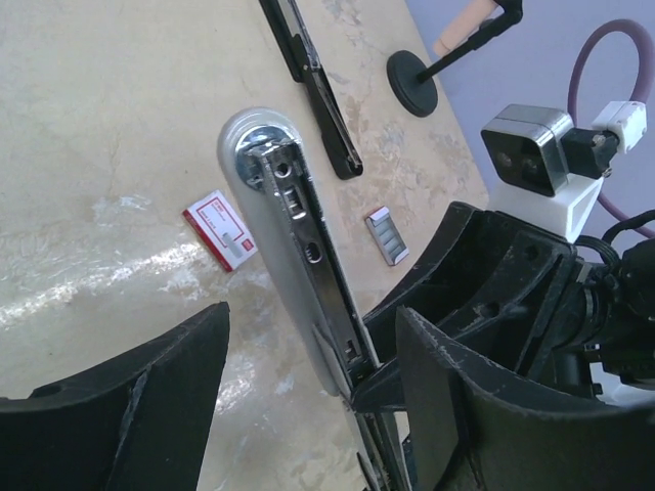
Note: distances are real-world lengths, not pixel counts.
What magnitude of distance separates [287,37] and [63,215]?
1.101 ft

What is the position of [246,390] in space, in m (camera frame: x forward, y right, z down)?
(0.352, -0.078, 0.125)

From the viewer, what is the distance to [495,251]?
0.730 feet

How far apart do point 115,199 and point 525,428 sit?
1.125 feet

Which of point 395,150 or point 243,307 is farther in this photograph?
point 395,150

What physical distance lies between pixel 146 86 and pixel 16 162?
131 mm

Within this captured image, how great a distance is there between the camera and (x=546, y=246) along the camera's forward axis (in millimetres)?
185

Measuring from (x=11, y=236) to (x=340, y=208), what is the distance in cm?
31.8

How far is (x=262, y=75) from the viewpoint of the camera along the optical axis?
46.0 cm

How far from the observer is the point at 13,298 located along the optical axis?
0.867 ft

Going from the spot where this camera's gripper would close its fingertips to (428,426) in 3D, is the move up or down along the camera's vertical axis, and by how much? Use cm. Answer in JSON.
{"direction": "down", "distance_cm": 2.2}

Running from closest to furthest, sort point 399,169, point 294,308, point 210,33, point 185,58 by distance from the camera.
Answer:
point 294,308
point 185,58
point 210,33
point 399,169

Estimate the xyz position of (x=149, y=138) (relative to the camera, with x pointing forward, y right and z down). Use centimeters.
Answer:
(35.4, -16.4, -9.8)

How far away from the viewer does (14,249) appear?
271mm

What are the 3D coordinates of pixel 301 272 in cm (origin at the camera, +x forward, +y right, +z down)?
(17.3, -1.4, 1.0)

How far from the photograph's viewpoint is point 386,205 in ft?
1.797

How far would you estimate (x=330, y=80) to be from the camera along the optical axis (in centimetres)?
53.6

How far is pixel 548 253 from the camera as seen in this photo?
18.3cm

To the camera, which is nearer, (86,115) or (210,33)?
(86,115)

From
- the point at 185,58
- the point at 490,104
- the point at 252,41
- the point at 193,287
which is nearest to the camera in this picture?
the point at 193,287

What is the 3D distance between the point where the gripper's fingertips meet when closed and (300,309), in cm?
4.2

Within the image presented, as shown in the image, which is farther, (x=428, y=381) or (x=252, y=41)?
(x=252, y=41)

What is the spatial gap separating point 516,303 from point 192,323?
145mm

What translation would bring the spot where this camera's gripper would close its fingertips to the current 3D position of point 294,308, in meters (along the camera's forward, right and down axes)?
(0.042, -0.011, 0.004)

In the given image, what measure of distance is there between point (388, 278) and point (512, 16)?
39.0 cm

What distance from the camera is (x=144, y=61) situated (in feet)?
1.210

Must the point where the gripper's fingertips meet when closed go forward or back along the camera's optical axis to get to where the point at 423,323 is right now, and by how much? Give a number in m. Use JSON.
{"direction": "back", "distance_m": 0.026}
